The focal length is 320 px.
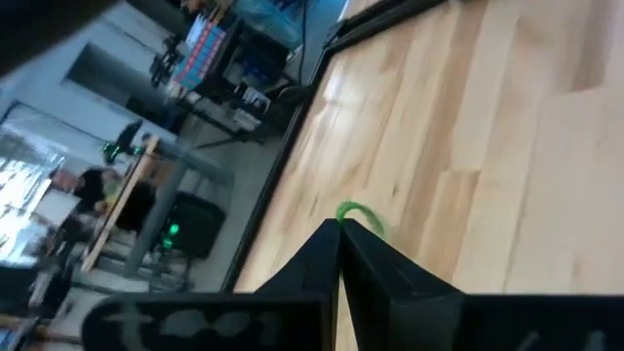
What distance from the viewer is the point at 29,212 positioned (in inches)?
129.56

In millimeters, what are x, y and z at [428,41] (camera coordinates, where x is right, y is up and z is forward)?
(177, 212, 485)

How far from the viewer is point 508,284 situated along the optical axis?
262mm

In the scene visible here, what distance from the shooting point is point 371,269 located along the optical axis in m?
0.07

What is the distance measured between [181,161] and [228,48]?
4.195 feet

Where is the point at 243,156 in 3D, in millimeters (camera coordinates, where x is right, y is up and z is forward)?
(-763, 239, 3411)

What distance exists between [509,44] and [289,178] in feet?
1.34

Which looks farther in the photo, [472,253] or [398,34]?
[398,34]

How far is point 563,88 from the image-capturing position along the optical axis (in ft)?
0.98

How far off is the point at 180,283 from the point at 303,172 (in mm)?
3001

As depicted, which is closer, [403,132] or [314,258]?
[314,258]

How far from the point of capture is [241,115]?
115.63 inches

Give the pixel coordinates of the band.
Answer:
[352,209]

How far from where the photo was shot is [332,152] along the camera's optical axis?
54.7cm

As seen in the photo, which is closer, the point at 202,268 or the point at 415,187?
the point at 415,187

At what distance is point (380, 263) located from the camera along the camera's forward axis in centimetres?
7.2

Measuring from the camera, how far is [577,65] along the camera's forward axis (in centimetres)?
29.8

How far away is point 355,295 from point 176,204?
3.06 meters
